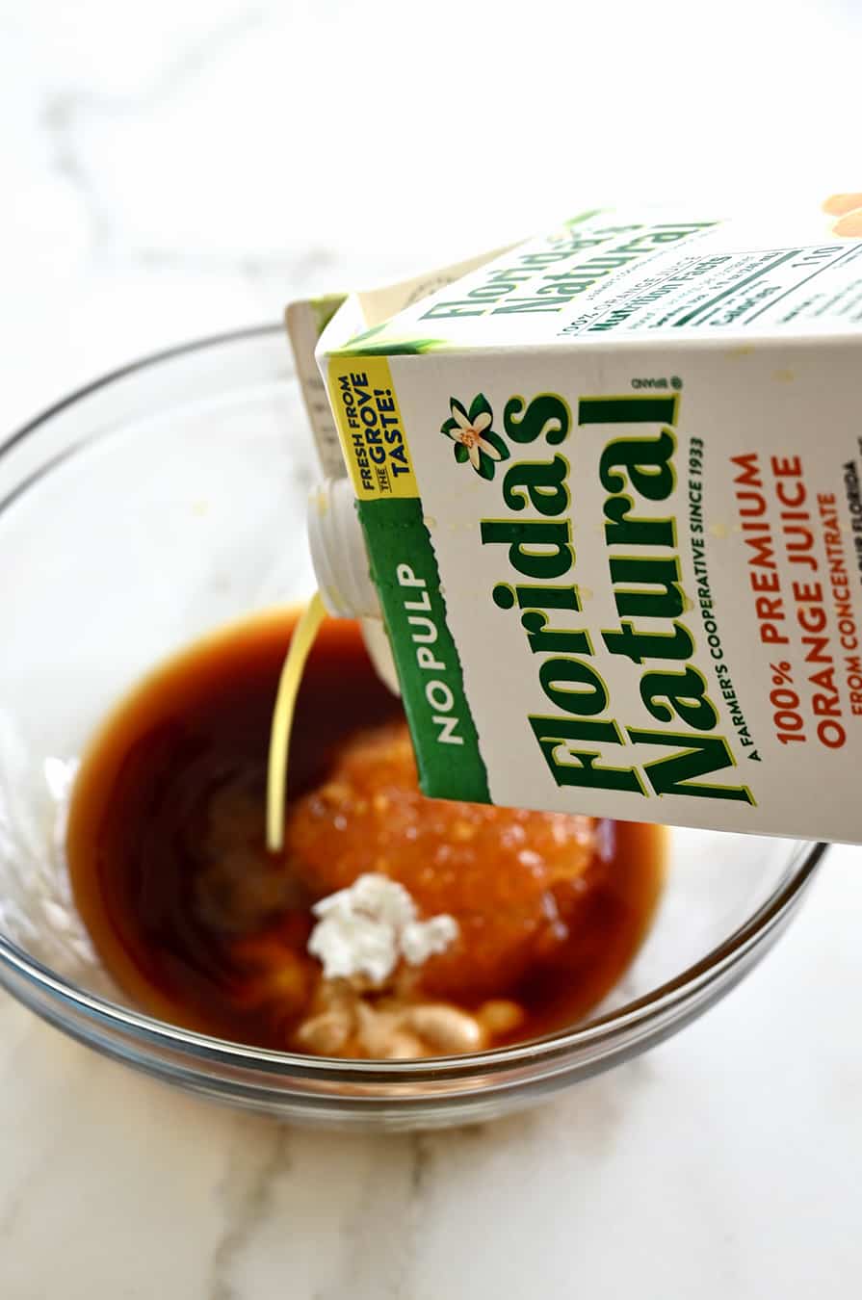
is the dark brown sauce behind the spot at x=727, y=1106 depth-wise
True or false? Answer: true
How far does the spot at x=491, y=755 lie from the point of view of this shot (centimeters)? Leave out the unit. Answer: 38.0
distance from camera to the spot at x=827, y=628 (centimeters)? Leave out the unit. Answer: 34.3
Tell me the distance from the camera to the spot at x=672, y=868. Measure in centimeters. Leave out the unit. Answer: 47.1
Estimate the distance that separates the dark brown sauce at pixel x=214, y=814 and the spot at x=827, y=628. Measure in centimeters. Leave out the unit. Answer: 19.0
